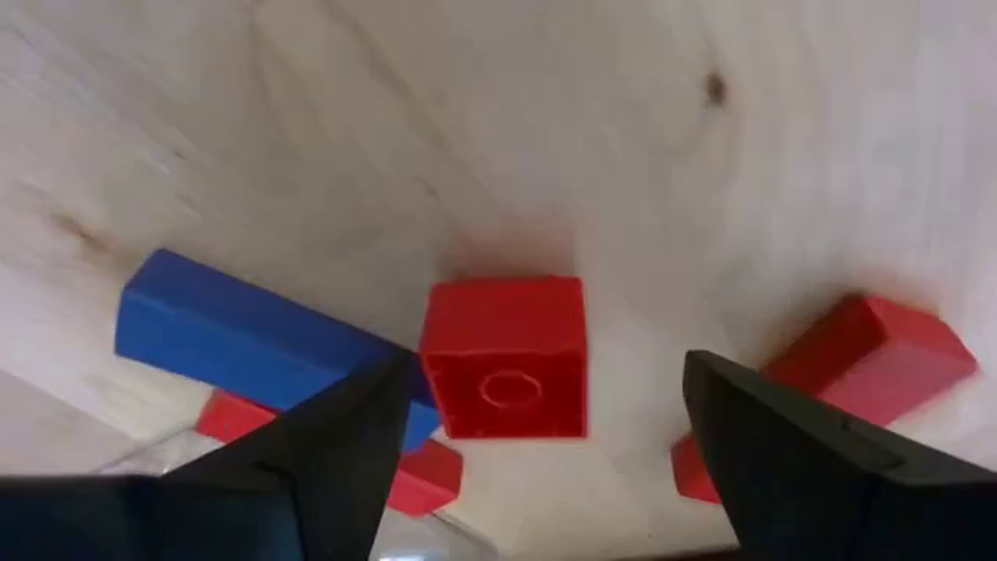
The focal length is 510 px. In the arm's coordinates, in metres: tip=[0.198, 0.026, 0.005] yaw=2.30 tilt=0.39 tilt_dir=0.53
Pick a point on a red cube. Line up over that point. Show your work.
Red cube: pixel (505, 357)
Spot straight below the gripper: (549, 369)
Offset right in the image ≈ -0.008 m
Offset up in the image ≈ 0.014 m
Image right, in the arm's axes = (cos(yaw), sin(yaw)) = (cos(2.30), sin(2.30)) = (-0.666, 0.746)
Image up, in the arm's axes = (-sin(yaw), cos(yaw)) = (-0.746, -0.666)
Move = offset right × image right + offset up × image up = -0.008 × (-0.666, 0.746) + 0.014 × (-0.746, -0.666) = (-0.005, -0.015) m
New position = tip + move = (0.198, 0.026) + (-0.005, -0.015) = (0.193, 0.011) m
Distance to move = √((-0.005)² + (-0.015)²) = 0.016 m
Lined up already (within 0.02 m)? 0.016 < 0.02, so yes
